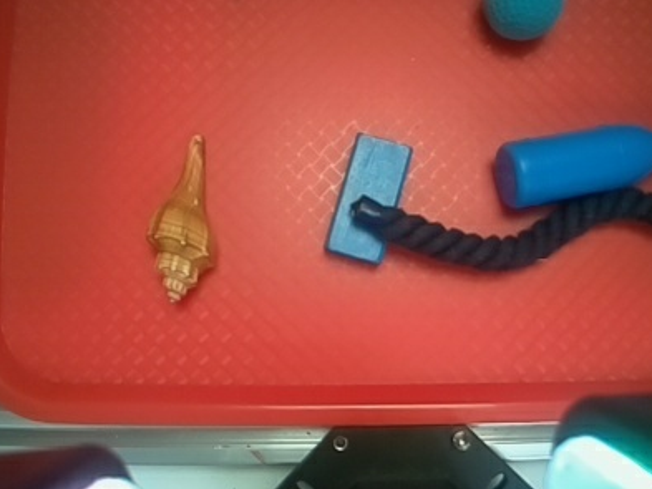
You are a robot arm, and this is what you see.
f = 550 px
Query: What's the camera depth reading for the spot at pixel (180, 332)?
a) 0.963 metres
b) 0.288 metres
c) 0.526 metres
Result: b)
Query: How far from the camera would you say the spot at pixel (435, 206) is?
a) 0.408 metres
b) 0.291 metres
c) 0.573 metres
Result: b)
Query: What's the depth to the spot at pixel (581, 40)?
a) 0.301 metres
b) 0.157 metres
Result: a)
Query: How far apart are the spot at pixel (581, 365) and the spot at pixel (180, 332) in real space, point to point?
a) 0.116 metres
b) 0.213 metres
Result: b)
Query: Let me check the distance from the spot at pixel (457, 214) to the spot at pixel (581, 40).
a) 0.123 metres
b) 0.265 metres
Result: a)
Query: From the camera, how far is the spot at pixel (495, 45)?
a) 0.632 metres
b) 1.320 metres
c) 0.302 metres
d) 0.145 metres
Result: c)
